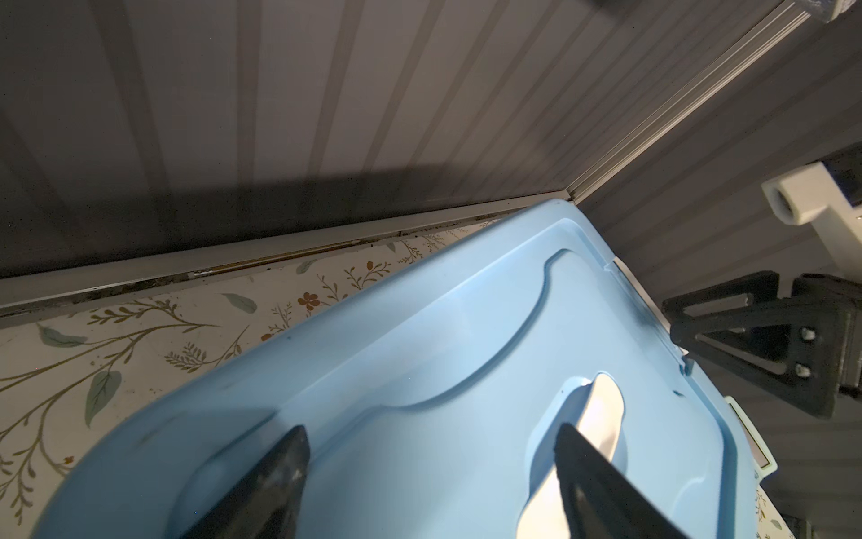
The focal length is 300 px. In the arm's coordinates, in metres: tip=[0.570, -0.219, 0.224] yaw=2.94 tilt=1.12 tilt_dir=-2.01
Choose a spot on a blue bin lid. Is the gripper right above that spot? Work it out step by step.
Blue bin lid: pixel (426, 380)
Spot straight below the gripper: (399, 452)
Gap right in the picture ≈ 0.012 m
Gap up in the picture ≈ 0.026 m
Picture right, in the arm's axes = (cos(yaw), sin(yaw)) = (cos(2.94), sin(2.94)) = (-0.980, 0.200)
Picture up, in the arm's axes = (-sin(yaw), cos(yaw)) = (-0.200, -0.980)
Move = gap right × picture right + gap up × picture up = 0.012 × (-0.980, 0.200) + 0.026 × (-0.200, -0.980) = (-0.017, -0.023) m
Goal = tip + move = (0.570, -0.219) + (-0.017, -0.023) = (0.553, -0.242) m
Length of the move = √((-0.017)² + (-0.023)²) = 0.029 m
Lined up (within 0.02 m)? 0.029 ≥ 0.02, so no
